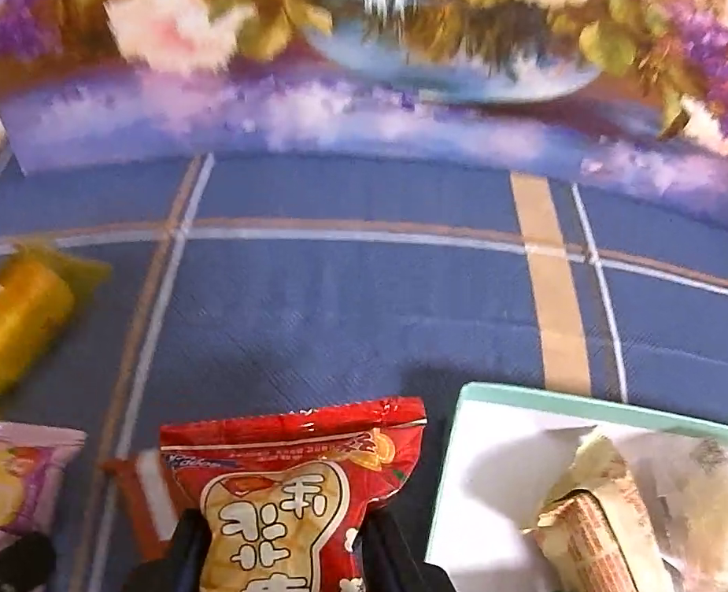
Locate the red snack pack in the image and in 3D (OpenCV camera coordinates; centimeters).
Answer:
(292, 561), at (-1.3, 5.2, 8.4)

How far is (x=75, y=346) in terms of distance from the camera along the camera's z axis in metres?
0.219

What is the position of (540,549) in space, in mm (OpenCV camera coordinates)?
(77, 99, 171)

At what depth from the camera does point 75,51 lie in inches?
9.46

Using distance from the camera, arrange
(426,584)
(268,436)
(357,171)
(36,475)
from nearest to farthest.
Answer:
1. (426,584)
2. (268,436)
3. (36,475)
4. (357,171)

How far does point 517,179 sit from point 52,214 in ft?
1.006

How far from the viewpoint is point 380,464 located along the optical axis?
0.104 metres

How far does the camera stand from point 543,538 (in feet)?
0.526

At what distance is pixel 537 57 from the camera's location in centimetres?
24.4

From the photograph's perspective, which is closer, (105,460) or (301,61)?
(105,460)

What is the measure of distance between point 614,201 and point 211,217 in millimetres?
260

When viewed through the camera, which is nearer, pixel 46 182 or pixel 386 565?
pixel 386 565

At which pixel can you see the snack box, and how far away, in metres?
(462, 470), 0.189 metres

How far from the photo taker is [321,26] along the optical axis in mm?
242

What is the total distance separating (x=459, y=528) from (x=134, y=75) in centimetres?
30.6

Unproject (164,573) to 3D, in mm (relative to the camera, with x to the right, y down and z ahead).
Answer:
(-36, 50, 72)

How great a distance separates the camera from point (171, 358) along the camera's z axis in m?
0.217

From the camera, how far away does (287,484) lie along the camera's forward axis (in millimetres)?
93

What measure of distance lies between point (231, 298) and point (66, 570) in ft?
0.507
